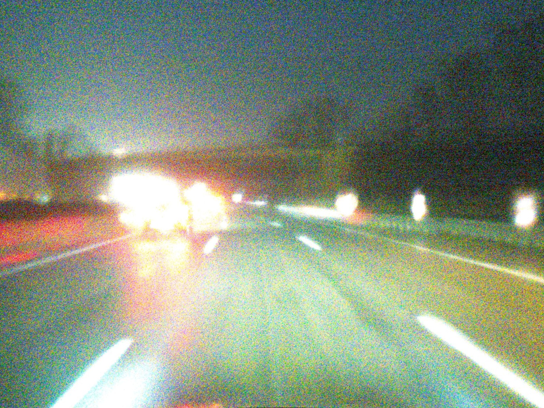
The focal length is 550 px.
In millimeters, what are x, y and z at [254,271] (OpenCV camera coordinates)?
(-404, 1464, 12497)

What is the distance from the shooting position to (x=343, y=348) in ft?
19.2

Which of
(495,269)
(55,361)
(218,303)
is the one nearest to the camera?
(55,361)

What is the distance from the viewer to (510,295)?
30.3ft

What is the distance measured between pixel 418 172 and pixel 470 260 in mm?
14899

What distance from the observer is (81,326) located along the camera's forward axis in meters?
6.87

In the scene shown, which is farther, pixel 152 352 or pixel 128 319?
pixel 128 319

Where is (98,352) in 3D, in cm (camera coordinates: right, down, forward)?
(-175, 143, 556)

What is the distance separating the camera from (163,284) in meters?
10.1

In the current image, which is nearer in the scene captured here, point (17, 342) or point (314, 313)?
point (17, 342)

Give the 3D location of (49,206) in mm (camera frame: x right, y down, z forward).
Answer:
(-9421, 87, 23218)

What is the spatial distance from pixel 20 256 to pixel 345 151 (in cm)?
4585

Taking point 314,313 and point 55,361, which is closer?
point 55,361

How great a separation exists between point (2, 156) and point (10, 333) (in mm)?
38315

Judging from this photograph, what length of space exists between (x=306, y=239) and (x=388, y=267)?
32.2 ft

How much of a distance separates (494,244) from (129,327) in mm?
16973

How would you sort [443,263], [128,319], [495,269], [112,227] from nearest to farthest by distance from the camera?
[128,319]
[495,269]
[443,263]
[112,227]

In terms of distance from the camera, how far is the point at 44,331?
6.47 m

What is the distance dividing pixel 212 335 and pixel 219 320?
897 millimetres

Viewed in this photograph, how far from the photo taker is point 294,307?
8.12 metres

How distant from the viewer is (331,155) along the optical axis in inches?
2343

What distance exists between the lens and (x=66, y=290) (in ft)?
31.3

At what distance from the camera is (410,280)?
11.0 m
